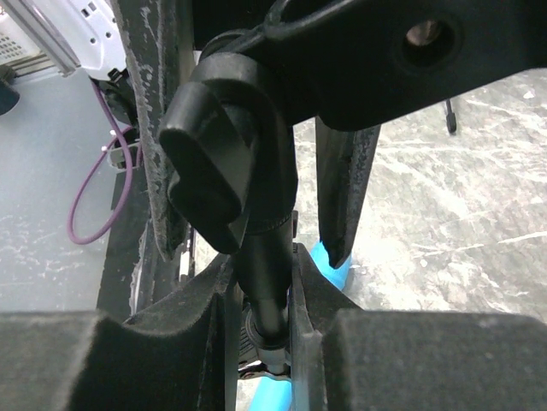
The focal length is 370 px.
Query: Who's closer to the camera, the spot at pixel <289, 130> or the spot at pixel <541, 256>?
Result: spot at pixel <289, 130>
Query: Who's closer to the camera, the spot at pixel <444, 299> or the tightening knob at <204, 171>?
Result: tightening knob at <204, 171>
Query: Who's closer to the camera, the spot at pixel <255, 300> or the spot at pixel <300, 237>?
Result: spot at pixel <255, 300>
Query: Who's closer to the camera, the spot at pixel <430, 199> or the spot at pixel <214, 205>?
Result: spot at pixel <214, 205>
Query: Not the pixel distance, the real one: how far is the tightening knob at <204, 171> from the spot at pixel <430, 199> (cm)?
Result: 39.1
